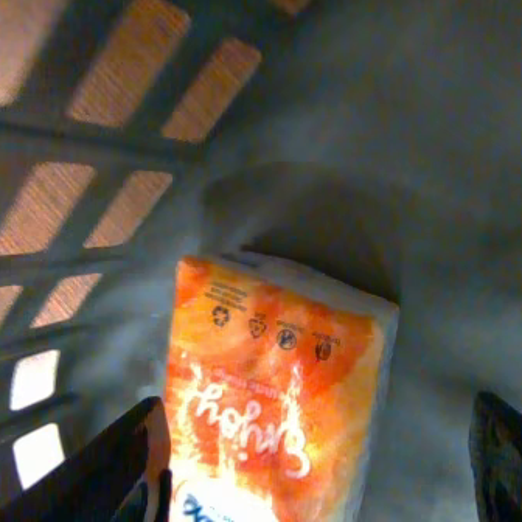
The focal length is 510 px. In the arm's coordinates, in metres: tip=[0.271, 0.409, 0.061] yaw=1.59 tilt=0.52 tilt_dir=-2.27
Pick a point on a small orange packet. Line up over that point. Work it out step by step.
Small orange packet: at (281, 336)
Where the gripper would land: (343, 395)
Error right in the picture: about -0.015 m
Error up in the picture: about 0.011 m
Picture right, in the arm's axes = (cos(yaw), sin(yaw)) = (cos(1.59), sin(1.59)) = (-0.019, 1.000)
Picture up, in the arm's axes = (-sin(yaw), cos(yaw)) = (-1.000, -0.019)
Move = error right * picture right + error up * picture up = -0.015 * (-0.019, 1.000) + 0.011 * (-1.000, -0.019) = (-0.011, -0.015) m
Goal = tip + move = (0.271, 0.409) + (-0.011, -0.015) = (0.260, 0.394) m
Length of the move = sqrt((-0.011)^2 + (-0.015)^2) = 0.019 m
Lined up to begin with (within 0.02 m)? 0.019 < 0.02, so yes
